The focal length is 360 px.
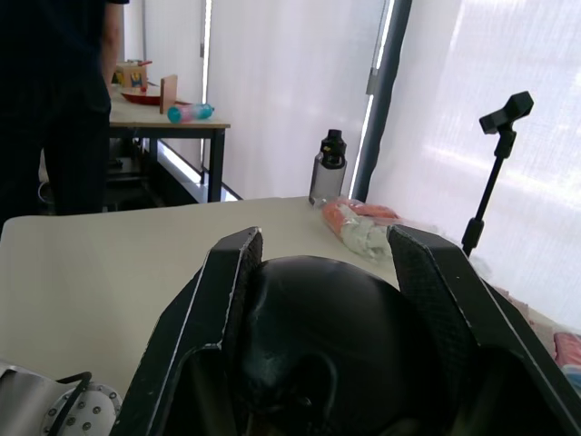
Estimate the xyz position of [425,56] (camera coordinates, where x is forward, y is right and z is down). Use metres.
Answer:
(0.958, 0.369, -0.444)

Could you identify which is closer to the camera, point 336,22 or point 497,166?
point 497,166

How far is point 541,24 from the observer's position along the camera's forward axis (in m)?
0.73

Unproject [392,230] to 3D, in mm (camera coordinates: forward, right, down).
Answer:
(92, 27, 3)

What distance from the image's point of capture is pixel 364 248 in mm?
740

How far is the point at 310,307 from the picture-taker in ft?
0.22

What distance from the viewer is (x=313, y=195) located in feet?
3.25

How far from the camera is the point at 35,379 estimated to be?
0.27m

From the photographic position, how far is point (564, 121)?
0.71 meters

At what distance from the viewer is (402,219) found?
83.0cm

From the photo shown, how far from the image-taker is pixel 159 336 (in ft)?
0.20

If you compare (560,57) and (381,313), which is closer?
(381,313)

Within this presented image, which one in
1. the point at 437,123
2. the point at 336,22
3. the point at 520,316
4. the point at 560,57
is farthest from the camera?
the point at 336,22

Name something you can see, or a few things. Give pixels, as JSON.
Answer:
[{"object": "person", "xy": [55, 100]}]

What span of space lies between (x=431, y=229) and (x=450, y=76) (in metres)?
0.44

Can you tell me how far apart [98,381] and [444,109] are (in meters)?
0.95

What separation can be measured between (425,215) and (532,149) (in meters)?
0.32

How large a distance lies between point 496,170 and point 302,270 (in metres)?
0.62
